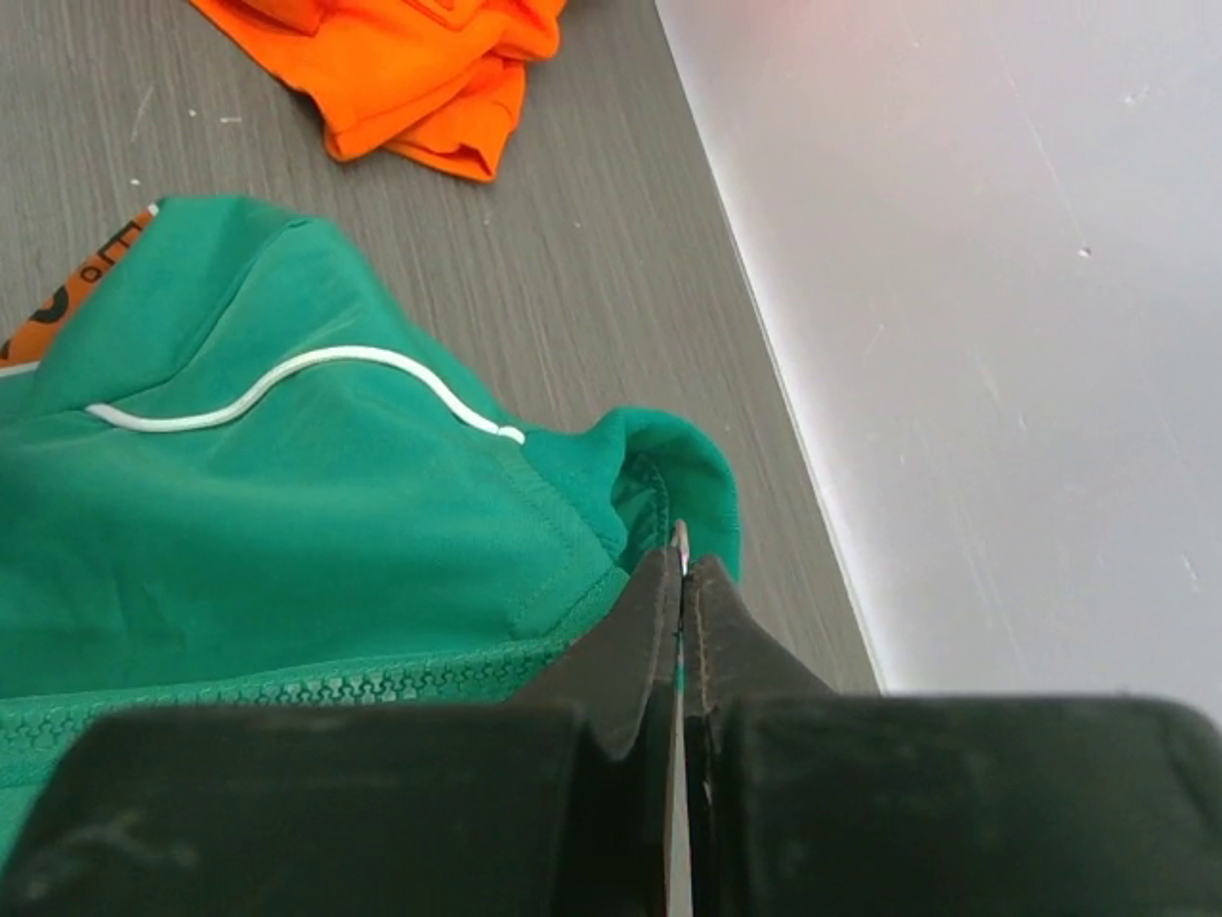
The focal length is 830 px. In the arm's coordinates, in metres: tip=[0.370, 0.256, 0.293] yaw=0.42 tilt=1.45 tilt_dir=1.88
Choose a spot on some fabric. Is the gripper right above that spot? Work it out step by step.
Fabric: at (405, 67)
Going straight down, the gripper lands at: (233, 777)
Offset right in the picture ≈ -0.023 m, after correcting for the viewing angle (in raw pixels, the point is right of the landing spot)
Offset up in the picture ≈ 0.371 m
Picture right, in the arm's axes = (cos(yaw), sin(yaw)) = (cos(0.42), sin(0.42)) = (0.913, 0.408)
Picture up, in the arm's axes = (-sin(yaw), cos(yaw)) = (-0.408, 0.913)
Move = offset right × picture right + offset up × picture up = -0.023 × (0.913, 0.408) + 0.371 × (-0.408, 0.913) = (-0.172, 0.329) m
Target = tip + move = (0.370, 0.256) + (-0.172, 0.329) = (0.198, 0.585) m
Distance to move = √((-0.172)² + 0.329²) = 0.371 m
Lined up (within 0.02 m)? 0.371 ≥ 0.02, so no
